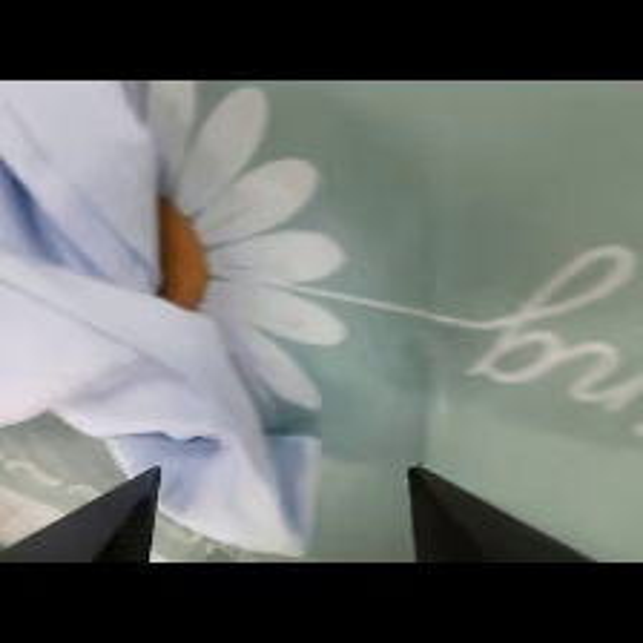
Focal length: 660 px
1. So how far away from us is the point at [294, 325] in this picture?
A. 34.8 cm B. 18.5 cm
B. 18.5 cm
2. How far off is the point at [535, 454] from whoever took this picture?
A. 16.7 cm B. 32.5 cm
A. 16.7 cm
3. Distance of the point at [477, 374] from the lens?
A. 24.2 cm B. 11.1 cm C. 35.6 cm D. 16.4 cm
D. 16.4 cm
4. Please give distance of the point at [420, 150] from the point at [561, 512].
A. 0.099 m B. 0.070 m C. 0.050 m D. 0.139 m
A. 0.099 m
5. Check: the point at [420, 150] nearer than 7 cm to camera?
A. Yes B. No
B. No
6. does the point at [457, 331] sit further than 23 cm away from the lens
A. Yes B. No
B. No
